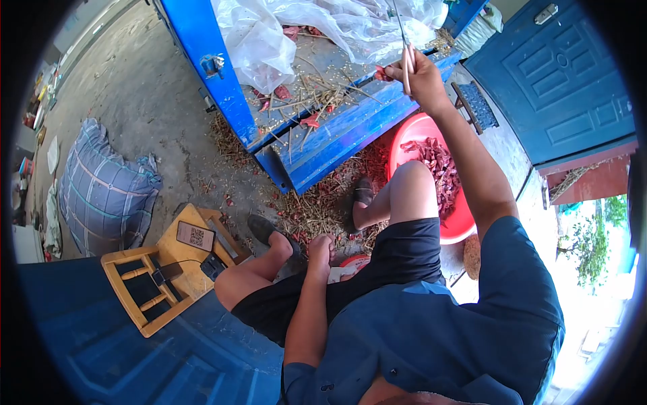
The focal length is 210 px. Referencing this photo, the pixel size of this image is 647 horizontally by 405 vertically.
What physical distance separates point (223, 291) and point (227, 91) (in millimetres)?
458

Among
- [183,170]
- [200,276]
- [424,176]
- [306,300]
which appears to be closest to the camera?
[306,300]

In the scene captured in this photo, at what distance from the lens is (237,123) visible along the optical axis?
11.59 inches

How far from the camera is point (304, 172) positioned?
562 millimetres

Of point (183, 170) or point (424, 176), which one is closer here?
point (424, 176)

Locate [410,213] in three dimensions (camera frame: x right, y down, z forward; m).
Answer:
(0.213, 0.034, 0.510)

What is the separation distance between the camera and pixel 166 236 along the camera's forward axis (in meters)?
0.591

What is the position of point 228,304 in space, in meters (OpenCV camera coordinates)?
(-0.251, 0.259, 0.425)

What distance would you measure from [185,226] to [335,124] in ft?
1.962

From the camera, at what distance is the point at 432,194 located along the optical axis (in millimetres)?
526

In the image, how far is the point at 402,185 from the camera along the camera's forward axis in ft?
1.774

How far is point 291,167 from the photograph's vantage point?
0.484 meters

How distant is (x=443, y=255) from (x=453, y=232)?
0.219 m

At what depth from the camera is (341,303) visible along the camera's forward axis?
46.3 centimetres

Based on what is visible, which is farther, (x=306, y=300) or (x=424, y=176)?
(x=424, y=176)

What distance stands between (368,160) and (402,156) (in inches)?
8.05

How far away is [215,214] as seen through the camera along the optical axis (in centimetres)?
81.4

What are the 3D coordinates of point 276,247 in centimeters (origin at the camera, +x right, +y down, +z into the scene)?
(-21.0, 18.5, 79.6)

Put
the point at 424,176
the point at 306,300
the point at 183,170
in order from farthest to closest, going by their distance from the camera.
1. the point at 183,170
2. the point at 424,176
3. the point at 306,300

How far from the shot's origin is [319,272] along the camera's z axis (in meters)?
0.486

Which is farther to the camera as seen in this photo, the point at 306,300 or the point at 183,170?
the point at 183,170

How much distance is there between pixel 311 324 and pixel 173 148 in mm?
1125

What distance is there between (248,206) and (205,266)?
0.418m
